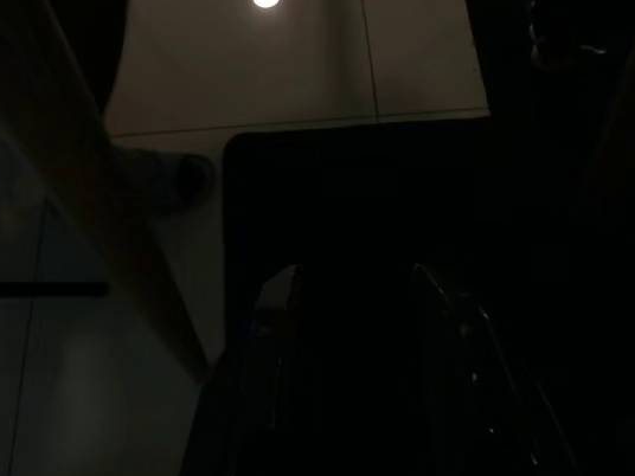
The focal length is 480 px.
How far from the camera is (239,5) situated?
87.0 centimetres

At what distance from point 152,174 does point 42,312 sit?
27.3cm

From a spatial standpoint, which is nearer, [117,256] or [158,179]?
[117,256]

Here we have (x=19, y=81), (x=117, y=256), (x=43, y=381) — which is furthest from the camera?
(x=43, y=381)

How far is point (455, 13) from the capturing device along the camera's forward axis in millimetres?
840

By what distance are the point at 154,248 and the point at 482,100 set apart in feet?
2.084

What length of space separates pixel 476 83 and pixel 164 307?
646mm

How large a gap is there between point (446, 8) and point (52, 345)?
87.1cm

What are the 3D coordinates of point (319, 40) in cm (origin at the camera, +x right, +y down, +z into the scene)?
(0.3, -35.5, 83.7)

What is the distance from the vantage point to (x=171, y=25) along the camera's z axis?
2.833 feet

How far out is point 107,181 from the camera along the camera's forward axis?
0.270 m

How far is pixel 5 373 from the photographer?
706 mm

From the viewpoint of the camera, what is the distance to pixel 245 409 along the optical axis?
2.64 inches

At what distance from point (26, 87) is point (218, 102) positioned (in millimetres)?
638

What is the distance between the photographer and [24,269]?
75.5 cm

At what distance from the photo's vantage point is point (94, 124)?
243 millimetres

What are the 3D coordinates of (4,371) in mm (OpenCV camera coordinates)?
(-469, 199, 708)

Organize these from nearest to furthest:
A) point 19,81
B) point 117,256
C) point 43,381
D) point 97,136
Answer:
point 19,81, point 97,136, point 117,256, point 43,381

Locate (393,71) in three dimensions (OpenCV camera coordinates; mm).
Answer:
(133, -290, 811)

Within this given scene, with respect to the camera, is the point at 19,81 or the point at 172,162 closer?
the point at 19,81

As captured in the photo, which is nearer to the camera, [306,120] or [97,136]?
[97,136]

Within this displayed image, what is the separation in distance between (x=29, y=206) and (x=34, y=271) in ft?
0.387

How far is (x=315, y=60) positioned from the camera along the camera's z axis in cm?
82.5
